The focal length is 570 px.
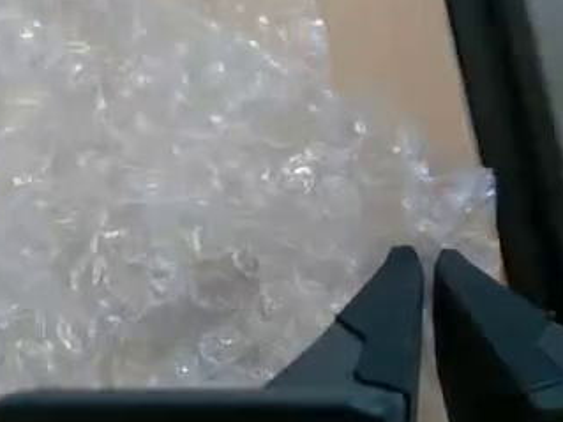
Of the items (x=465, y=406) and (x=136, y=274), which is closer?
(x=465, y=406)

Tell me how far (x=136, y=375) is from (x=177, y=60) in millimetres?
69

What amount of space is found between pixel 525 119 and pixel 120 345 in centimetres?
10.4

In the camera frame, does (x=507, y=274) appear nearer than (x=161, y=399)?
No

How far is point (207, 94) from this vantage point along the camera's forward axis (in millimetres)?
133

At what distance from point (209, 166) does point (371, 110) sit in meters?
0.04

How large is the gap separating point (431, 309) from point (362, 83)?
5.9cm

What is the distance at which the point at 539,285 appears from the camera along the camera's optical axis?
125 mm

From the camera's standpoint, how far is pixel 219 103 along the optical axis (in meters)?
0.13

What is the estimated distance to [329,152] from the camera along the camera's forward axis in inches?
5.09

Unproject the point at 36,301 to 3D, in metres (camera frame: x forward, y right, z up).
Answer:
(0.131, -0.050, -0.019)

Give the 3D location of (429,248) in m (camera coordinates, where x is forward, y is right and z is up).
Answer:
(0.123, 0.033, -0.008)

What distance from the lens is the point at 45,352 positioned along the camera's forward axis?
130 millimetres

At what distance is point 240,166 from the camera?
0.428 ft

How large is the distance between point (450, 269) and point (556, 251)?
0.166 feet

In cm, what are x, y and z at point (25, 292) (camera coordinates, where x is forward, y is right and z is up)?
(13.1, -5.3, -1.7)

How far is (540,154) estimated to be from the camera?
128 millimetres

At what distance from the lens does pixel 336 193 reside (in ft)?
0.42

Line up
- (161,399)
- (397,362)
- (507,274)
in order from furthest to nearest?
(507,274), (397,362), (161,399)

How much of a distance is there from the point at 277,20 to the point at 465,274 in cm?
7.8

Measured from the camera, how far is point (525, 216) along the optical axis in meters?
0.13

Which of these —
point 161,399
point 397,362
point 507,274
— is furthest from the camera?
point 507,274

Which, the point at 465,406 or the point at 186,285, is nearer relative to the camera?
the point at 465,406
